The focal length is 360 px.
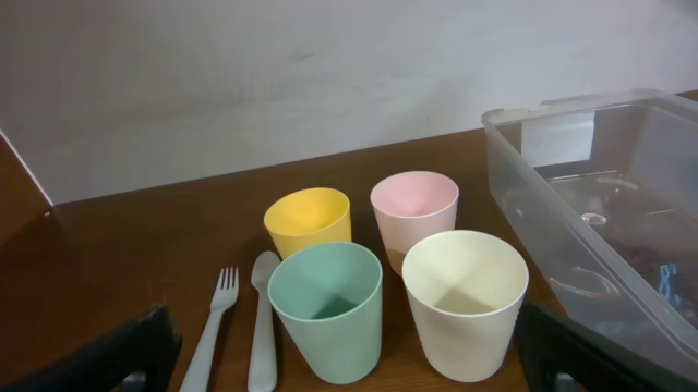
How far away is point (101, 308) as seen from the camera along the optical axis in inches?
14.94

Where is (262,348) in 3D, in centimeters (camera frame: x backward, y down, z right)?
(-29.4, 12.7, -7.4)

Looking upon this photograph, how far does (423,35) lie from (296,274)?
43.3cm

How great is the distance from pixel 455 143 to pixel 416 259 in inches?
14.88

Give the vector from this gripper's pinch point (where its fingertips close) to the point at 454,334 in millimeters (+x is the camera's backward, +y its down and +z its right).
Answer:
(-113, 48, 62)

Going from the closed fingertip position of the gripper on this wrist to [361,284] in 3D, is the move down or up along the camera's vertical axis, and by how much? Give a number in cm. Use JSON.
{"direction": "down", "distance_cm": 3.4}

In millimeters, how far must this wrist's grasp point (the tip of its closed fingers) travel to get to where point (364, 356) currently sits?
172

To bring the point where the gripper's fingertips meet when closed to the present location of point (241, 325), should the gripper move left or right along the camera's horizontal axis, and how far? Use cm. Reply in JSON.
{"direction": "left", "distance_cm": 10.0}

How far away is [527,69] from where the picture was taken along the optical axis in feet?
1.860

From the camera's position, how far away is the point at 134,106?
57.1cm

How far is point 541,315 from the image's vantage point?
84 mm

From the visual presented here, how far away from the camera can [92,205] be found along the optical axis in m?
0.623

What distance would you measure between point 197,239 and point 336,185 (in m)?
0.204

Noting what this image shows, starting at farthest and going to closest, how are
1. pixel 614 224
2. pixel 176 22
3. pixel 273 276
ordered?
pixel 176 22, pixel 614 224, pixel 273 276

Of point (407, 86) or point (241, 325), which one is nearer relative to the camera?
point (241, 325)

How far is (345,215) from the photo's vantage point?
0.990 ft

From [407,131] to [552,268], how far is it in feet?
1.198

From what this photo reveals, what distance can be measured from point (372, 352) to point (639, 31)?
2.099 ft

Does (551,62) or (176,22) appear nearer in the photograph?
(176,22)

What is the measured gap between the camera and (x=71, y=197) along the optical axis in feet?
2.129

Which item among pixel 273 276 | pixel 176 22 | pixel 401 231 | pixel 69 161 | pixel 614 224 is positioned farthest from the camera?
pixel 69 161

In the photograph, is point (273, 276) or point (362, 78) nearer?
point (273, 276)

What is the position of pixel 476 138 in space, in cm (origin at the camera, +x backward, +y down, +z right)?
(-58.3, -9.7, 20.6)

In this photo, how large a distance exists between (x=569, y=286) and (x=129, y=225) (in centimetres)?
57.0

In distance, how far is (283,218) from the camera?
33.6cm

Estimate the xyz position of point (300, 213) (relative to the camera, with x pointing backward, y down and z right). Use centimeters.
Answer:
(-34.9, 1.6, -5.0)

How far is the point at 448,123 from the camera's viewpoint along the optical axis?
1.995 ft
